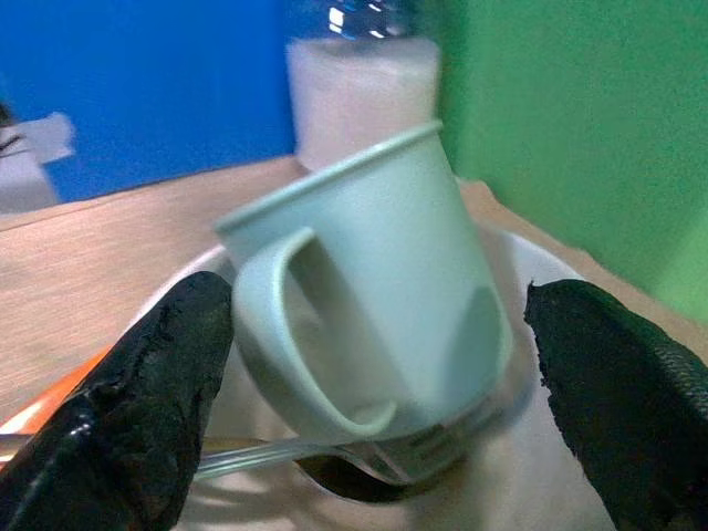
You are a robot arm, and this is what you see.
What is the depth value of point column 391, row 355? Measure in m. Answer: about 0.111 m
Tell me how far into the scene point column 408, row 398 sits, measured from the camera. Measure in m. Answer: about 0.111 m
Tell me the distance from the viewpoint to point column 535, row 210. Measure in m. Answer: about 0.275 m
What's the depth of point column 221, row 169 in this frame? Measure in m. Answer: about 0.386 m
Estimate the distance between the camera and point column 570, row 139. Measure in m. Answer: about 0.239 m
Depth-wise, which is further back, point column 332, row 248 or point column 597, row 232? Answer: point column 597, row 232
What's the 3D distance point column 332, row 248 to point column 221, row 169? Measure in m. Answer: about 0.307 m
